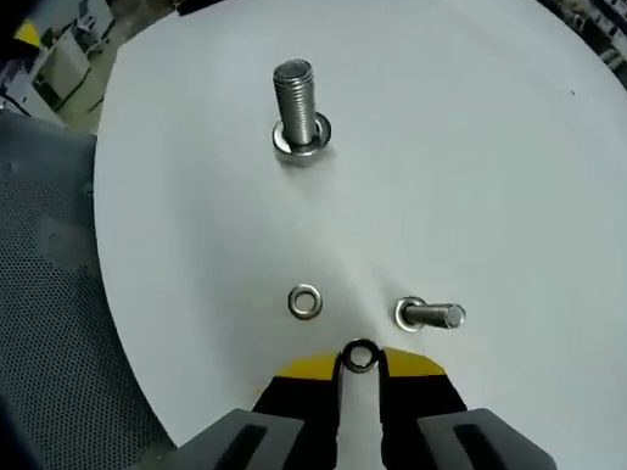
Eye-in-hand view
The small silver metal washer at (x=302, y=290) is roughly 2 cm across.
